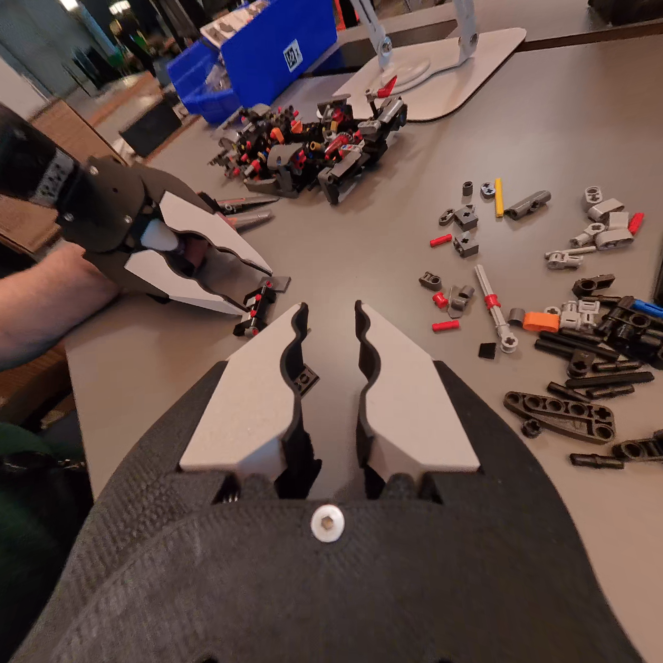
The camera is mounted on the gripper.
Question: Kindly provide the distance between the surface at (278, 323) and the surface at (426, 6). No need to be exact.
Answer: Measured in 3D, the distance from the surface at (278, 323) to the surface at (426, 6) is 128 in.

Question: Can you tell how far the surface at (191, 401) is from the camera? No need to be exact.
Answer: The distance from the camera to the surface at (191, 401) is 3 in.

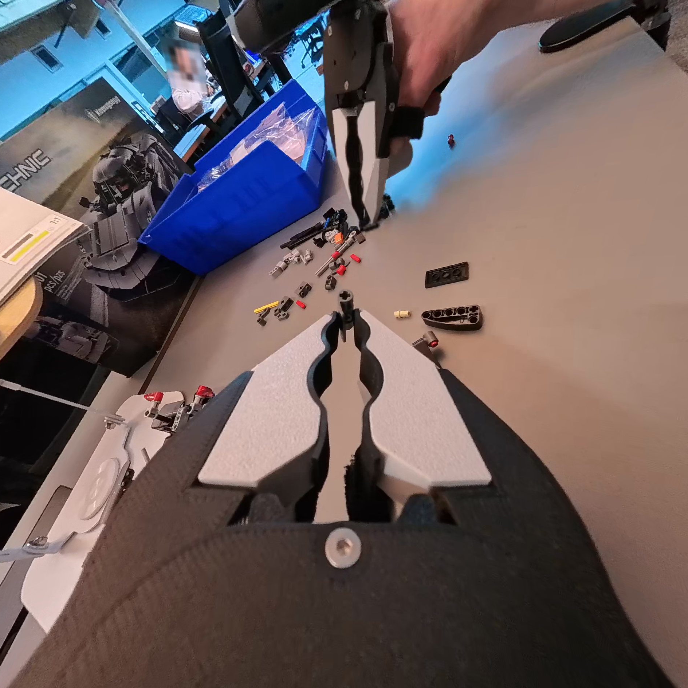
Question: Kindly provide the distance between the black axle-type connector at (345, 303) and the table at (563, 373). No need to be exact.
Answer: Measured in 3D, the distance from the black axle-type connector at (345, 303) to the table at (563, 373) is 5 in.

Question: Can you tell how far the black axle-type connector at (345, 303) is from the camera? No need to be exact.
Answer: The distance from the camera to the black axle-type connector at (345, 303) is 5 in.

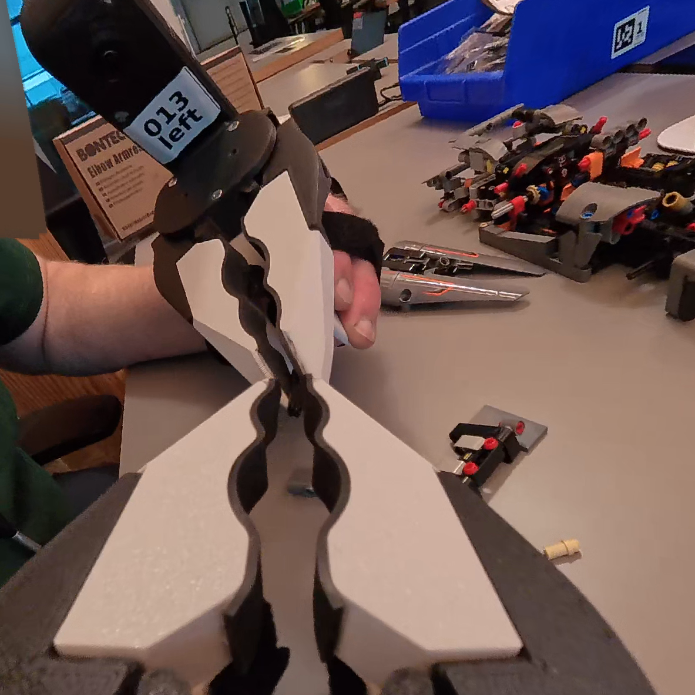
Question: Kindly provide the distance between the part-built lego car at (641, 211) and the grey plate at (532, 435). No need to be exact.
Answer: Measured in 3D, the distance from the part-built lego car at (641, 211) to the grey plate at (532, 435) is 6 in.

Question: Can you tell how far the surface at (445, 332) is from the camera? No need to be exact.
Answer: The distance from the camera to the surface at (445, 332) is 12 in.

